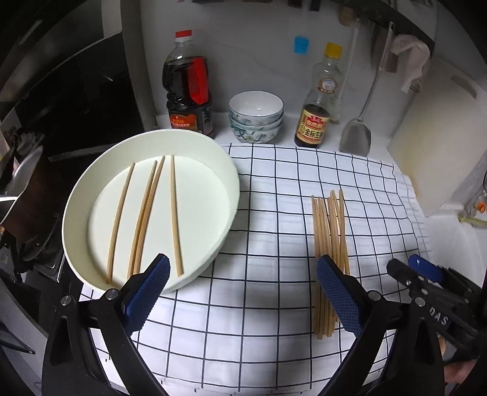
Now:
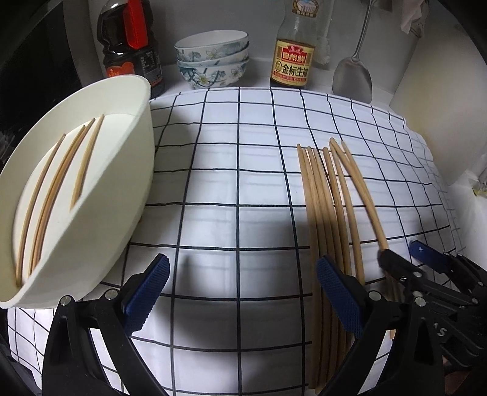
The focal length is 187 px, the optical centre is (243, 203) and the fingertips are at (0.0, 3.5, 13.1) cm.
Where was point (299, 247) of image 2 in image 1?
[309, 258]
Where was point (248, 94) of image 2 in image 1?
[281, 152]
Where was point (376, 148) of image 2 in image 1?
[365, 193]
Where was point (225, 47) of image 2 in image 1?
[269, 118]
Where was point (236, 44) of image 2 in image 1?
[276, 115]
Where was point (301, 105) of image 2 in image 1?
[316, 163]
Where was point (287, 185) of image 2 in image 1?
[304, 222]
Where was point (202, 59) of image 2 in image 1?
[251, 125]
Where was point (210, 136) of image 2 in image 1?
[258, 186]
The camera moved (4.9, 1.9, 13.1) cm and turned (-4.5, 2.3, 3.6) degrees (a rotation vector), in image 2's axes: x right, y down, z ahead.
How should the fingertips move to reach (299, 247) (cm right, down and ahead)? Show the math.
Match in image 1: (309, 258)
Lens distortion: too large to triangulate
Estimated depth ≈ 14.4 cm
Right of the camera ≈ 4.5 cm
Down from the camera ≈ 3.6 cm
From the fingertips = (right, down, depth) - fingertips = (4.5, 3.6, 14.4) - (0.0, 3.5, 13.1) = (4.5, 0.1, 1.3) cm
Between the fingers? maybe
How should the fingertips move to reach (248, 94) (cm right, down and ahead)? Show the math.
Match in image 1: (281, 152)
Lens distortion: too large to triangulate
Estimated depth ≈ 23.5 cm
Right of the camera ≈ 0.7 cm
Down from the camera ≈ -15.6 cm
From the fingertips = (right, down, depth) - fingertips = (0.7, -15.6, 23.5) - (0.0, 3.5, 13.1) = (0.7, -19.1, 10.4) cm
Between the fingers? no
